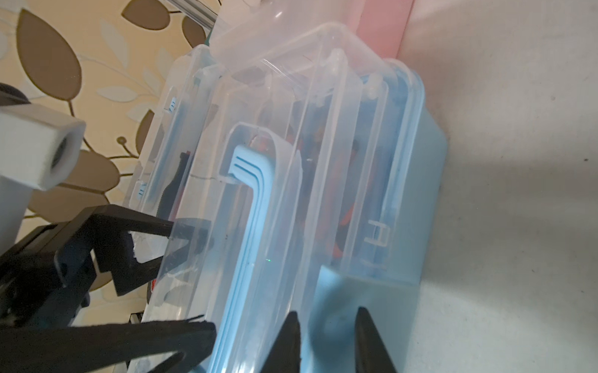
1. Based on this photo, what's the distance between pixel x=445, y=271 and pixel x=499, y=245 (centimetres)? Don't use digits.
three centimetres
2. distance from camera to pixel x=91, y=30 (centimetres)? Don't use digits.
fifty-nine centimetres
3. Which of pixel x=53, y=160 and pixel x=515, y=5 is at the front, depth-wise?
pixel x=53, y=160
4. What's the distance from my viewpoint to pixel x=499, y=245 (centimetres)? Don't use digits.
fourteen centimetres
5. Which is at a greater distance from the camera, pixel x=445, y=271 or pixel x=324, y=370?
pixel x=445, y=271
6. Tell me how far into the scene pixel x=304, y=312 sits, measured from the camera. Give it in centimetres. Don't use digits.
eleven centimetres
7. Let me check the distance from pixel x=91, y=30 to pixel x=53, y=160. Give it in centimetres. Don't use digits.
sixty-four centimetres
8. How far apart are pixel x=304, y=312 and pixel x=324, y=370 in real space, point to point (centimetres)? Don't use digits.
two centimetres
